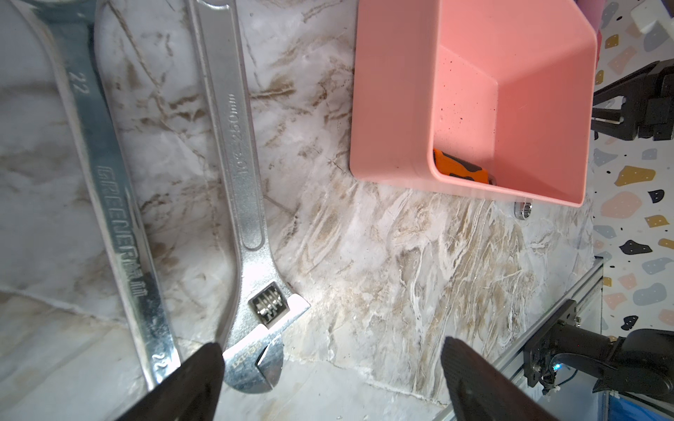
* **TCP vertical move in camera frame for the salmon-pink storage box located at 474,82:** up
* **the wrench located at 268,306 from gripper fingertips (millimetres):** 71
* **sideways move to the salmon-pink storage box (millimetres; positive means left):** -157
